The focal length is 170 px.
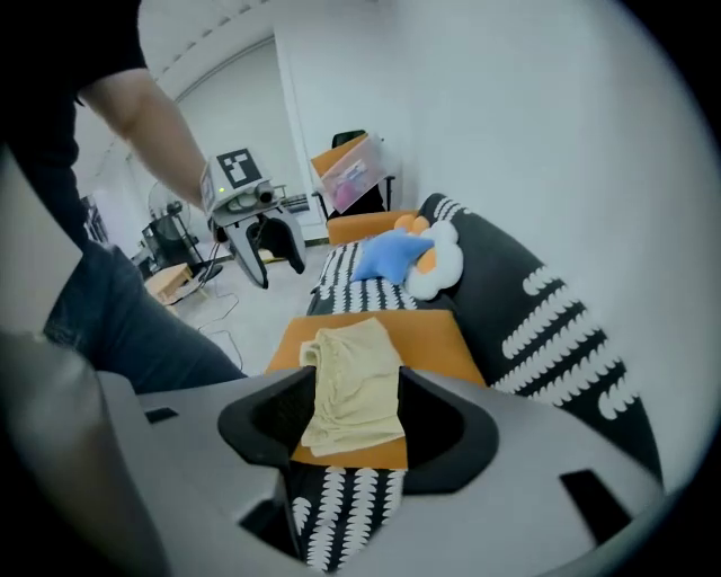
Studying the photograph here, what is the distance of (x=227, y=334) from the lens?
1079 mm

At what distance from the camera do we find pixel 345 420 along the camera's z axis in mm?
236

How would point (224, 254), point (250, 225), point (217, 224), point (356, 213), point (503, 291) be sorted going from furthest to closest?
point (224, 254) → point (356, 213) → point (503, 291) → point (250, 225) → point (217, 224)

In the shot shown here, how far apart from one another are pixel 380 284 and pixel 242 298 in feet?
4.58

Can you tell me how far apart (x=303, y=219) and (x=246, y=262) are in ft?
6.05

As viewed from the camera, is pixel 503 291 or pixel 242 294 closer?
pixel 503 291

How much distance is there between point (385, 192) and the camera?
4.499ft

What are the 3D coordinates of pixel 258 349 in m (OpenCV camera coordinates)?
(-0.667, 0.429, 0.972)

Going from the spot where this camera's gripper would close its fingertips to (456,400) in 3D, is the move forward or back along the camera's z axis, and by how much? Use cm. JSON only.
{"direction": "back", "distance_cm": 4.7}

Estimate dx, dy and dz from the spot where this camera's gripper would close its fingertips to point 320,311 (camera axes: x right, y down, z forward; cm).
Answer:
(-14.7, 5.1, 53.1)

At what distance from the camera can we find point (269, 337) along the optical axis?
41.22 inches

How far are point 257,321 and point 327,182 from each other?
46.71 inches

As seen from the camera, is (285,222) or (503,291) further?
(503,291)

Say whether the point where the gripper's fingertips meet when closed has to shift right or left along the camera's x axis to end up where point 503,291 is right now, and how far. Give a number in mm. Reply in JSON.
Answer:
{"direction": "right", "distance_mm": 352}

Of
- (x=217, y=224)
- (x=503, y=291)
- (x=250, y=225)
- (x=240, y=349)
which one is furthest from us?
(x=240, y=349)

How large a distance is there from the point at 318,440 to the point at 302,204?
2.00 metres

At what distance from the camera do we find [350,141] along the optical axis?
46.46 inches

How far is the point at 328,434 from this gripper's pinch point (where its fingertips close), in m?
0.23

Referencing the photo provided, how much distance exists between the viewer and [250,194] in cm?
19.9

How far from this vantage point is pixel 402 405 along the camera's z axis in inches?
3.70

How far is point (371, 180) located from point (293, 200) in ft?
3.38

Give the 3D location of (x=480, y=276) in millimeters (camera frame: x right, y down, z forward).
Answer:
(346, -23, 428)

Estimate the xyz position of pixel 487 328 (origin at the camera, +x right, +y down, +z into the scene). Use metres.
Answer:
(0.330, 0.115, 0.373)

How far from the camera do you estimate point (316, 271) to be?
1603mm

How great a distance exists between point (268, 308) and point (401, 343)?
121.7cm

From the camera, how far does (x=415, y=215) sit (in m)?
0.97

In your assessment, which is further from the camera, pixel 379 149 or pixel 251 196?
pixel 379 149
